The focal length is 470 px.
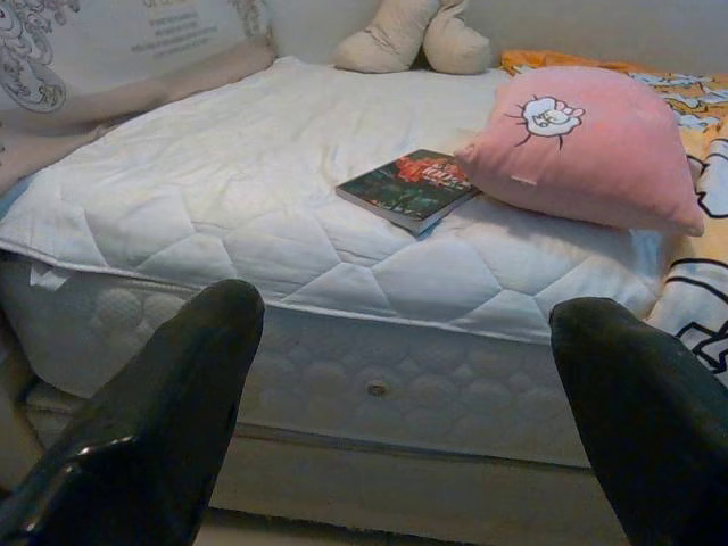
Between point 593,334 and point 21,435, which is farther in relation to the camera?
point 21,435

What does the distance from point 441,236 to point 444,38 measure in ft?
3.564

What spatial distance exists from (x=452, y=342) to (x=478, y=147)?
0.760 feet

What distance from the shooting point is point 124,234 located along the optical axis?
57.6cm

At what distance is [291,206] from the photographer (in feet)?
1.972

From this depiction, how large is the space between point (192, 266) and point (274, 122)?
1.503 feet

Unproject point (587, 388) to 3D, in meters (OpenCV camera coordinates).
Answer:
(0.040, 0.021, 0.086)

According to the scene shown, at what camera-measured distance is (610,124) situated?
0.527m

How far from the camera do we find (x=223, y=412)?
80mm

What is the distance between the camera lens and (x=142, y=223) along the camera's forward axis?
0.582m

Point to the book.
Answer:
[407,187]

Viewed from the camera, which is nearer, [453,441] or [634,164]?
[634,164]

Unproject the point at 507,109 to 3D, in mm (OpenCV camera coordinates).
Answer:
(169, -202, 568)

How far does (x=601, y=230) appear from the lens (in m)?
0.572

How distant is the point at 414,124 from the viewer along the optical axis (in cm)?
92.5

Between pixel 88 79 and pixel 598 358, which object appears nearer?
pixel 598 358

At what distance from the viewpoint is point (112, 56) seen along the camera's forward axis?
0.875 meters

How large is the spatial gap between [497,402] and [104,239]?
1.760 ft
